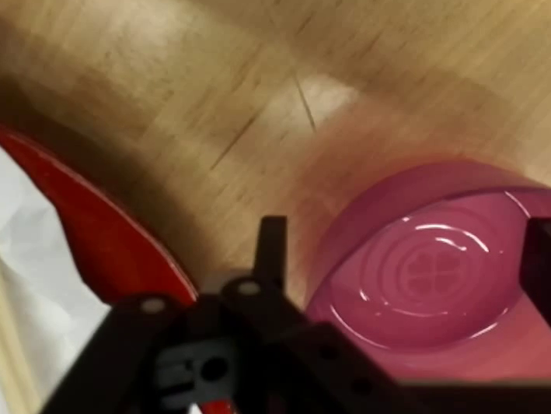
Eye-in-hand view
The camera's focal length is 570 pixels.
Input: How far off is point column 85, row 134 from whoever took this picture? No need to be exact. Don't use digits.
Output: Nineteen centimetres
Input: closer one? point column 183, row 408 / point column 57, row 113
Output: Point column 183, row 408
Input: How far does point column 493, row 162 lie from the point of view of this shot? No need to be exact. Don't use digits.
Output: Twenty centimetres
Input: What depth does the camera see point column 336, row 370 at? No need to be exact. Don't use digits.
Output: Nine centimetres
Input: how far between point column 57, row 113 and point column 183, row 408
No need to be exact. Don't use digits.
Output: Eleven centimetres
